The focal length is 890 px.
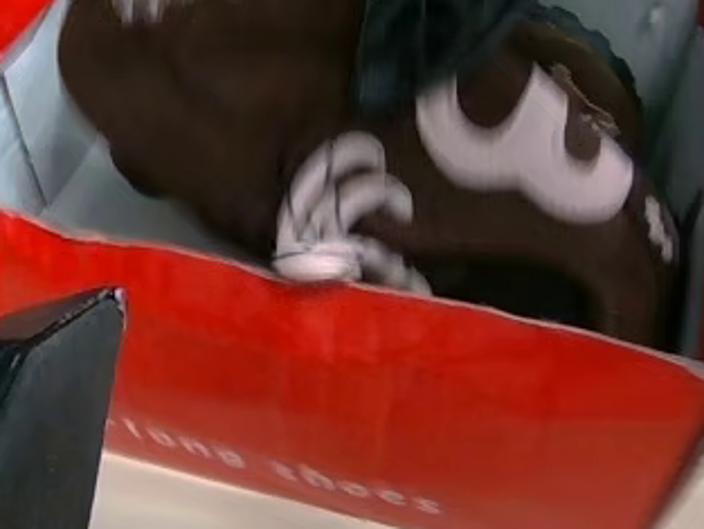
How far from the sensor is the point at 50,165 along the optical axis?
0.891 ft

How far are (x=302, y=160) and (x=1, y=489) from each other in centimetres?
14.6

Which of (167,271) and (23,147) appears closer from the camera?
(167,271)

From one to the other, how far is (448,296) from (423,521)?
0.06 metres

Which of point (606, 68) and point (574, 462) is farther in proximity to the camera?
point (606, 68)

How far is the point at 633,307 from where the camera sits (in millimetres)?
190

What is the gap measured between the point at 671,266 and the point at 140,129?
134 mm

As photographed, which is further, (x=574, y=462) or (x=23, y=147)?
(x=23, y=147)

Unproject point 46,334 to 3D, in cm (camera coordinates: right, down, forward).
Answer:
(-2.8, 0.6, 8.1)

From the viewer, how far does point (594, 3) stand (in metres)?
0.26

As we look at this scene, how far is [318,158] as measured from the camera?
205mm

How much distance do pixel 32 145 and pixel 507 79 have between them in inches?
5.64

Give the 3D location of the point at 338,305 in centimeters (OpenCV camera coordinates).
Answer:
(-0.3, 0.8, 16.9)

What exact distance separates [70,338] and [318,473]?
13.4 centimetres

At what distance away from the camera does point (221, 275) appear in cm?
17.2

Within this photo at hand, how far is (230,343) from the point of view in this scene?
0.606 ft

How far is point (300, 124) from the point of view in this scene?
21.2 centimetres

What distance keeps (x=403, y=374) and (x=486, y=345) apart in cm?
2.0

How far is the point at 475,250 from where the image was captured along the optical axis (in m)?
0.19

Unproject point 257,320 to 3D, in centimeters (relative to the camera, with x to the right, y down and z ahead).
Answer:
(-1.9, 1.1, 17.8)

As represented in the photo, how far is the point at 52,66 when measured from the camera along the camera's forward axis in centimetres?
26.4
